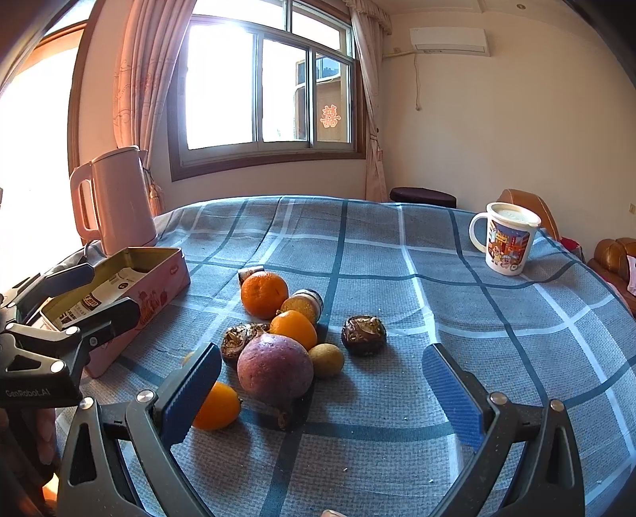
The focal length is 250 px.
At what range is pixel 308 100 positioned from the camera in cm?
157.5

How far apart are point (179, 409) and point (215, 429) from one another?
0.08 meters

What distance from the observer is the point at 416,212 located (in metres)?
0.42

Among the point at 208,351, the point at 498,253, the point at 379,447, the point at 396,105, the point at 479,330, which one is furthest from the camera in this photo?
the point at 396,105

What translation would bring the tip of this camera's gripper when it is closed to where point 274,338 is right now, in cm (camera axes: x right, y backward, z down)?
(-3.0, -1.6, 0.3)

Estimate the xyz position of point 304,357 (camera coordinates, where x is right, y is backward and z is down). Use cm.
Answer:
(-1.0, -14.3, 5.1)

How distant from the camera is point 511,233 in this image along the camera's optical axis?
0.27 meters

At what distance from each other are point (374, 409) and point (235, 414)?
9.2 centimetres

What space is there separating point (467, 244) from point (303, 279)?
29.7cm

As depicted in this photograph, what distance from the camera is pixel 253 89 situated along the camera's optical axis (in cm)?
121.2

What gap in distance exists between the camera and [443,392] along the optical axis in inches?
3.40

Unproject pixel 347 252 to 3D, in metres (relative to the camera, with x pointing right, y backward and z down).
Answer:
(0.041, -0.373, -0.032)

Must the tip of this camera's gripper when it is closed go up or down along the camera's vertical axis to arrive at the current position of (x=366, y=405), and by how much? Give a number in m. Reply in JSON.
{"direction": "down", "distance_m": 0.055}

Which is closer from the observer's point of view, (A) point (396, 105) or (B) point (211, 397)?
(B) point (211, 397)

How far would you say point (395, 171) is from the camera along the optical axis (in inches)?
93.26

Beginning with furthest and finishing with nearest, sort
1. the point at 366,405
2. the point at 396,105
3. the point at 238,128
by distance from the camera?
the point at 396,105 → the point at 238,128 → the point at 366,405

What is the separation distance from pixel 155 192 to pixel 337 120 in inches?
72.38

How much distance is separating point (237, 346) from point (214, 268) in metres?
0.20

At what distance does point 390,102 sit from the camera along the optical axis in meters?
2.04

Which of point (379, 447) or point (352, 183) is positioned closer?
point (379, 447)

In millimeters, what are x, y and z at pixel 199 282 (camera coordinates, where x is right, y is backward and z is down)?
(-165, -303, 12)

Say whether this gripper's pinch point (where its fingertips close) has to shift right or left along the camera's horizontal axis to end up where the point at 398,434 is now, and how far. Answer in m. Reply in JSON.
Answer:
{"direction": "right", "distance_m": 0.049}

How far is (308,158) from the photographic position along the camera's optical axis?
1.70m

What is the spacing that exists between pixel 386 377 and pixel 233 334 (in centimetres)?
12.6

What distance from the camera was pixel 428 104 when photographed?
5.988 feet

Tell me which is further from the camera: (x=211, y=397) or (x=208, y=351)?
(x=211, y=397)

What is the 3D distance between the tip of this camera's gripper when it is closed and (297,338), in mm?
53
